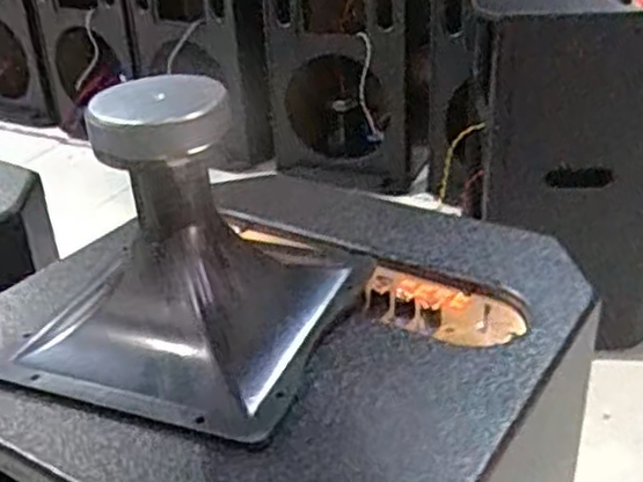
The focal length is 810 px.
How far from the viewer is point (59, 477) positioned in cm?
41.4

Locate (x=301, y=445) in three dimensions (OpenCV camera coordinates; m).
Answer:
(-0.010, 0.106, 0.421)

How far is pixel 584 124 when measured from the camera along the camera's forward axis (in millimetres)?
1232

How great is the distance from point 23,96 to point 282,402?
7.215 ft

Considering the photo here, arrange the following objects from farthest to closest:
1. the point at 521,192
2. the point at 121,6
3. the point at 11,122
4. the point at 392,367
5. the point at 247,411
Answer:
the point at 11,122
the point at 121,6
the point at 521,192
the point at 392,367
the point at 247,411

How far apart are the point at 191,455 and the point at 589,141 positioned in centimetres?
98.9

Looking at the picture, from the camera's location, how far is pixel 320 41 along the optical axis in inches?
75.50

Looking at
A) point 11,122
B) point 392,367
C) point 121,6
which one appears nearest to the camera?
point 392,367

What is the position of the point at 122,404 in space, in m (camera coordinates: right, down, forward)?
(-0.111, 0.091, 0.450)

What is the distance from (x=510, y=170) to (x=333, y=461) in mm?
945

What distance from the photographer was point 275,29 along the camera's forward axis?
6.443 ft

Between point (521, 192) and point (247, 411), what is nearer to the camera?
point (247, 411)

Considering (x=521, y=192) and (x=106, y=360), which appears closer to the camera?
(x=106, y=360)

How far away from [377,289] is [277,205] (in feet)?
0.508

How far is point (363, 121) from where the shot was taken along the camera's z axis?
6.573ft

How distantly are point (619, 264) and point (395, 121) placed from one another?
2.620 ft

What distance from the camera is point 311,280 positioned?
528mm

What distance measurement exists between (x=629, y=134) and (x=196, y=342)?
3.242 feet

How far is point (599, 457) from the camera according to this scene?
118.3cm

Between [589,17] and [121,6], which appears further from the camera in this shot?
[121,6]

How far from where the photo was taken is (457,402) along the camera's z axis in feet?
1.477

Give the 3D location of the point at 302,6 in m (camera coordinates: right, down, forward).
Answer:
(-0.043, -0.548, 1.894)

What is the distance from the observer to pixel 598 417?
127.2cm
